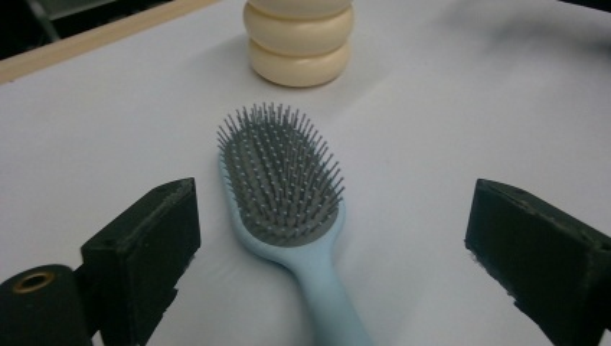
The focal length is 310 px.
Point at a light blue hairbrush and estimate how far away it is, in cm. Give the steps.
Pixel: (278, 167)
Edge pixels: (239, 239), (344, 219)
Size in pixels = sqrt((344 - 239)^2 + (239 - 219)^2) = 107 px
Actual size ≈ 6.5 cm
Distance from the camera = focal length * actual size / size in pixels = 310 * 6.5 / 107 = 18.8 cm
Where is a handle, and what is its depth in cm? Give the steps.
Pixel: (337, 325)
Edge pixels: (312, 316), (348, 298)
Size in pixels = sqrt((348 - 312)^2 + (316 - 298)^2) = 40 px
Actual size ≈ 2.1 cm
Distance from the camera = focal length * actual size / size in pixels = 310 * 2.1 / 40 = 16.3 cm
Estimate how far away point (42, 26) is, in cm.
125.8
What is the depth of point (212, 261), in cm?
19.1
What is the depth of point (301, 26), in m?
0.26
